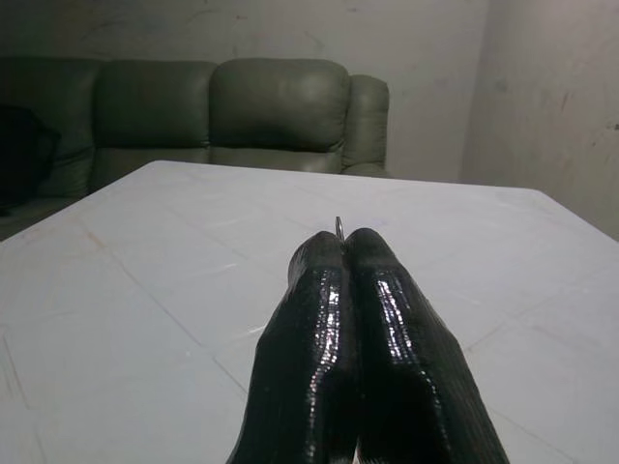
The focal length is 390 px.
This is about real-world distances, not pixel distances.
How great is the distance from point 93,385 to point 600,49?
1023 millimetres

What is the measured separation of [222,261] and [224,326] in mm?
108

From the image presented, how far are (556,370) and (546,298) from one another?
11.2cm

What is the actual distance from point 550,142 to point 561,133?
3.7cm

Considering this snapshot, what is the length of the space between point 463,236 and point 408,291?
478 mm

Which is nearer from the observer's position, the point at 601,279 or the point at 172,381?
the point at 172,381

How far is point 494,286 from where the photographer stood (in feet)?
1.29

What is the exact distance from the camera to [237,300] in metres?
0.35

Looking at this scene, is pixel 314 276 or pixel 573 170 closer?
pixel 314 276

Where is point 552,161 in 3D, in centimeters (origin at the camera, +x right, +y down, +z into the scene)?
(57.0, -15.5, 91.6)

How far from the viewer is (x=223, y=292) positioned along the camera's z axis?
0.36 m

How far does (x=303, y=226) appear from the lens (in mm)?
511

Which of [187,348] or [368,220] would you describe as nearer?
[187,348]

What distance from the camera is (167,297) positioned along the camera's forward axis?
0.35 metres

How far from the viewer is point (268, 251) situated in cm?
43.5

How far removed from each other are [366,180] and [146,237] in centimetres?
51.5

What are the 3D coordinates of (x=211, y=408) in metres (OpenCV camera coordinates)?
(-0.059, 0.110, 0.239)

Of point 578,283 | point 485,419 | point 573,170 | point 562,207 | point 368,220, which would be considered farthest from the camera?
point 573,170

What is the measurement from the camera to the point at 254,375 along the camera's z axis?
0.06 meters

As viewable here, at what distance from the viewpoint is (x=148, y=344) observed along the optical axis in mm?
289

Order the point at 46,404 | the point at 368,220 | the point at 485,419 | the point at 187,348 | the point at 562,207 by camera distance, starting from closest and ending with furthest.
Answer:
the point at 485,419, the point at 46,404, the point at 187,348, the point at 368,220, the point at 562,207

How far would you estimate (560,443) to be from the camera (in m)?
0.23

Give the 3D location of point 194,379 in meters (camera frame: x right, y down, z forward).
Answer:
(-0.076, 0.100, 0.261)
